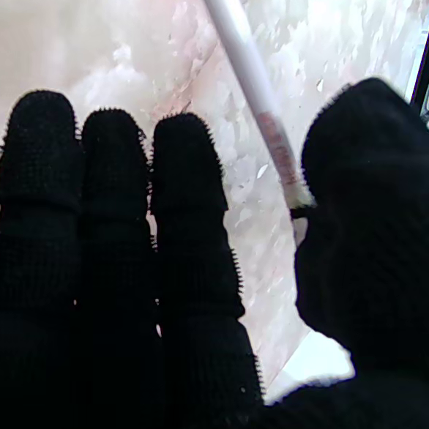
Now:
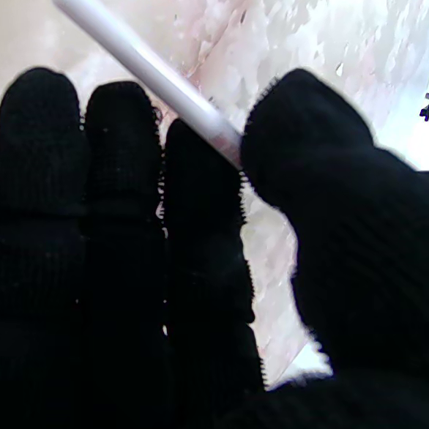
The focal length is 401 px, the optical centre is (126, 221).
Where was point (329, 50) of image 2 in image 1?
[309, 67]
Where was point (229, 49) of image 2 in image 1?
[218, 66]
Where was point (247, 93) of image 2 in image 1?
[235, 107]
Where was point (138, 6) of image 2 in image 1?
[137, 27]
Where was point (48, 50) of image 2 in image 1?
[57, 66]
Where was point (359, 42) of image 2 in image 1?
[337, 60]
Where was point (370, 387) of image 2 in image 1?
on the gripper
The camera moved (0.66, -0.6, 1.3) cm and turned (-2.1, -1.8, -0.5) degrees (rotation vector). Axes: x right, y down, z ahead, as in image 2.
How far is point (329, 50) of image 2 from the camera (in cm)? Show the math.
Match in image 1: (309, 67)
Lens distortion: small
Corrected for the turn = (309, 67) rotated by (2.1, 1.8, 0.5) degrees = (329, 49)
Parallax in y = 49 - 50 = -1 px, too small to triangulate
Depth by eye ~ 32.7 cm
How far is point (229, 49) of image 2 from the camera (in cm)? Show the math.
Match in image 1: (218, 66)
Lens distortion: small
Corrected for the turn = (218, 66) rotated by (2.1, 1.8, 0.5) degrees = (234, 48)
Parallax in x = 234 - 229 = 5 px, too small to triangulate
Depth by eye ~ 23.0 cm
